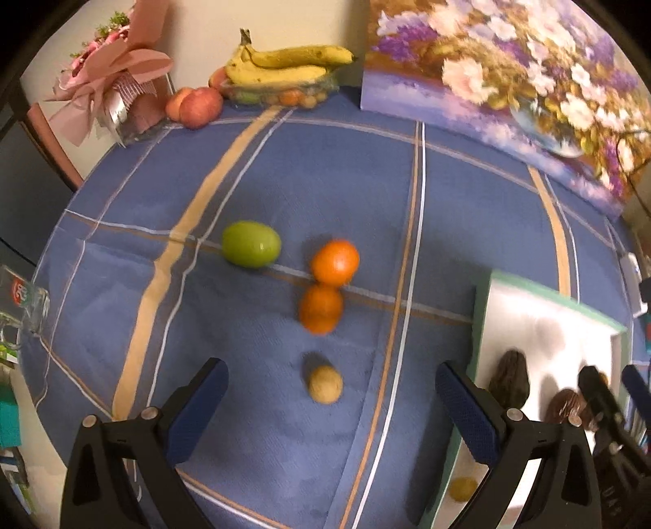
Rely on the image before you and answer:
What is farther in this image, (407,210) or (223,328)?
(407,210)

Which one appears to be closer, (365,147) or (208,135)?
(365,147)

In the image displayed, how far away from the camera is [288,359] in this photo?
181 mm

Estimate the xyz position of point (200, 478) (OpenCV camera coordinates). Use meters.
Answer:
(-0.106, 0.159, 0.139)

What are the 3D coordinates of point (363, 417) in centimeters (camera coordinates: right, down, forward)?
(2.6, 9.7, 16.4)

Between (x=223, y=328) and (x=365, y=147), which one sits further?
(x=365, y=147)

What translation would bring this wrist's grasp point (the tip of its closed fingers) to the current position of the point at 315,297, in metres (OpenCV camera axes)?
(-0.009, -0.027, 0.039)

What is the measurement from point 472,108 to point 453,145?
0.076 m

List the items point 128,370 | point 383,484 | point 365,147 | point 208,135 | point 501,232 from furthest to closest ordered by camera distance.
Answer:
point 208,135 → point 365,147 → point 501,232 → point 128,370 → point 383,484

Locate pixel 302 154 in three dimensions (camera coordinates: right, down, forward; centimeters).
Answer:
(-3.1, -15.5, 26.3)

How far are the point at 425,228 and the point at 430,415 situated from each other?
0.167m

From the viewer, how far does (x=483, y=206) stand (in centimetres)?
23.3

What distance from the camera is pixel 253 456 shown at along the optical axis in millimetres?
151

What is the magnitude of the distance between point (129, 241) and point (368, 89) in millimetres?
382

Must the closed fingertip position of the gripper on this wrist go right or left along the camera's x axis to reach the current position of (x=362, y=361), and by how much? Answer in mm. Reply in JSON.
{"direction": "right", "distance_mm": 26}

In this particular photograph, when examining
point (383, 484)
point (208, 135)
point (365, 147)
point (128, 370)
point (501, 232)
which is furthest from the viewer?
point (208, 135)

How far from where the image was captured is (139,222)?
0.235 metres

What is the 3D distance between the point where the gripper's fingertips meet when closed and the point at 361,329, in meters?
0.064

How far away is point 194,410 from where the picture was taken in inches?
2.75

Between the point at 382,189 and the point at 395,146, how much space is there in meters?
0.085

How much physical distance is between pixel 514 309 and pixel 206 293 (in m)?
0.285

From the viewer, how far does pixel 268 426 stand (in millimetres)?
161

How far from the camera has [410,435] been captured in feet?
0.515

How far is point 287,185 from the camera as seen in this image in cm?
24.4

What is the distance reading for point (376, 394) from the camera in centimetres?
17.1

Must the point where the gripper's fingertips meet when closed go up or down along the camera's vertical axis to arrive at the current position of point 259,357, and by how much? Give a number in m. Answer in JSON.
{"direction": "down", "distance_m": 0.020}

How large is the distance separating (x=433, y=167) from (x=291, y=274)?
8.21 inches
